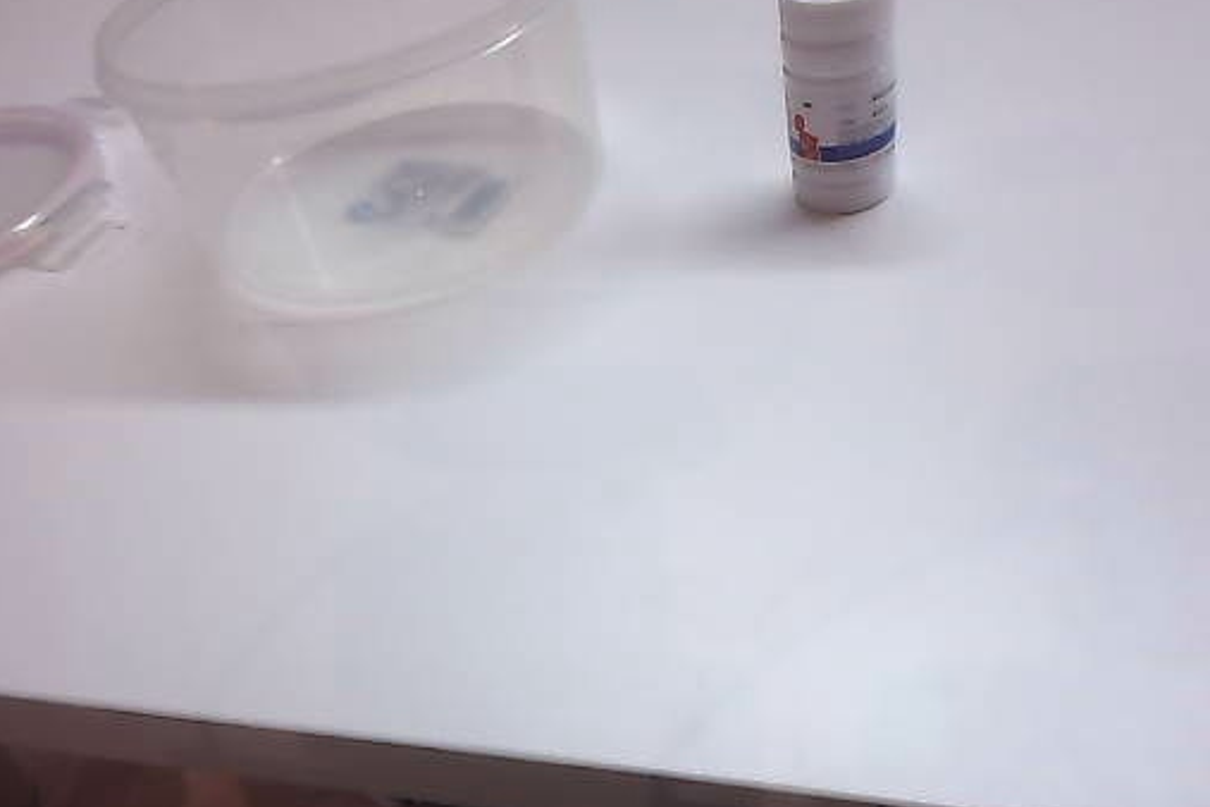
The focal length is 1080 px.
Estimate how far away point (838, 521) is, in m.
0.25
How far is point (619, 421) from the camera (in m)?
0.29
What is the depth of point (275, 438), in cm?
31.1
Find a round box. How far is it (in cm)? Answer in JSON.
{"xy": [363, 165], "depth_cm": 31.6}
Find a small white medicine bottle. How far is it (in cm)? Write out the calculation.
Pixel: (838, 101)
Endpoints: (786, 100), (896, 96)
Size in pixels = √((896 - 786)² + (100 - 96)²) = 110 px
Real size ≈ 3.2 cm
Depth = focal length · real size / size in pixels = 1080 · 3.2 / 110 = 31.4 cm
